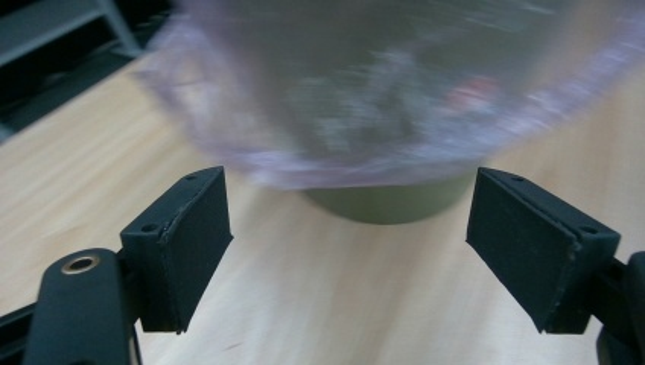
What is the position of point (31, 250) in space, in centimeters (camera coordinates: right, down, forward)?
(-22.0, 5.2, 24.8)

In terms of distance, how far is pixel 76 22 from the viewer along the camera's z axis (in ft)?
5.238

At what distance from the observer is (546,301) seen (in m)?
0.068

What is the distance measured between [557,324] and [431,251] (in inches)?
5.73

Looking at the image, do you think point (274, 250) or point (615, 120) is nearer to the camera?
point (274, 250)

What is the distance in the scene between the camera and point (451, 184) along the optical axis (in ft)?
0.710

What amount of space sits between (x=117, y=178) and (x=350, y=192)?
212mm

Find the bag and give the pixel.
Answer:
(365,107)

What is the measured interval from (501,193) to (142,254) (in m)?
0.083

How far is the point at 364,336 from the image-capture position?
0.599 ft

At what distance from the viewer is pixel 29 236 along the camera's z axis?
25.7cm

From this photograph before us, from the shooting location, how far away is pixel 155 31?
1994mm

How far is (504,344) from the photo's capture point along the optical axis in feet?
0.567

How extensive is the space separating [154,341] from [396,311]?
144mm

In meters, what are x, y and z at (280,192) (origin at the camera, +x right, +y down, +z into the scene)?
(-0.032, 0.008, 0.259)

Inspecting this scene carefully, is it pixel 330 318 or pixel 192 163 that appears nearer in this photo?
pixel 330 318

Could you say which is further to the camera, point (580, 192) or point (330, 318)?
point (580, 192)

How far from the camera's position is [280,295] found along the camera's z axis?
0.665 feet
